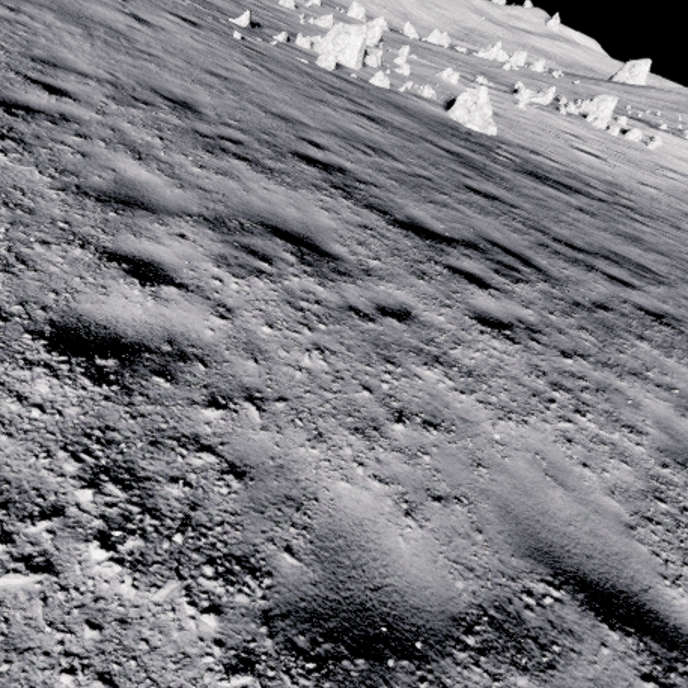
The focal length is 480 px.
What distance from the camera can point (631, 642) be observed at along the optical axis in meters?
2.73

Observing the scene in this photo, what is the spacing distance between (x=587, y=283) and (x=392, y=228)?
3499 mm

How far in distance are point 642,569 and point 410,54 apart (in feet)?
109

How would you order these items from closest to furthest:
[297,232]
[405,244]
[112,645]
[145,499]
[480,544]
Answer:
[112,645] < [145,499] < [480,544] < [297,232] < [405,244]

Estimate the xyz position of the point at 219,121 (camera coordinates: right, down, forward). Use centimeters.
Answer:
(-199, -346, 759)

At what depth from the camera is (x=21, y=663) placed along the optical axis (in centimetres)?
150

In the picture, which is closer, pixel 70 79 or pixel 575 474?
pixel 575 474

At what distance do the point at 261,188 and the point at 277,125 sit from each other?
3337 millimetres

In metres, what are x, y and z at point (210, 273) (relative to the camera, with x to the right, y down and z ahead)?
(-1.15, -0.59, 4.00)

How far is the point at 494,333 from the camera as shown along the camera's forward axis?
527cm

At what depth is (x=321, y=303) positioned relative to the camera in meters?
4.34

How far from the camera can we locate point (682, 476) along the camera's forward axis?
4.43m

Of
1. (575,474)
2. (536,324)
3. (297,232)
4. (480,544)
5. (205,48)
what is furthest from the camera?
(205,48)

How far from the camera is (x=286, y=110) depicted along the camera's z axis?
9.90 metres

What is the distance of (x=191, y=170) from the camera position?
5607mm

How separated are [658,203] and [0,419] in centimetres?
2077

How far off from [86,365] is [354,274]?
3.00 m

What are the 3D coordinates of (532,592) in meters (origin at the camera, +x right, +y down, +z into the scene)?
(1.02, 1.38, 2.72)

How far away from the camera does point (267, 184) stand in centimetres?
620

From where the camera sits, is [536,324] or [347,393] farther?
[536,324]

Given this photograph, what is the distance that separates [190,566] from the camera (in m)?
2.02

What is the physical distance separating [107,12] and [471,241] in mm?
10028

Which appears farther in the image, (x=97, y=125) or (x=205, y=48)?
(x=205, y=48)
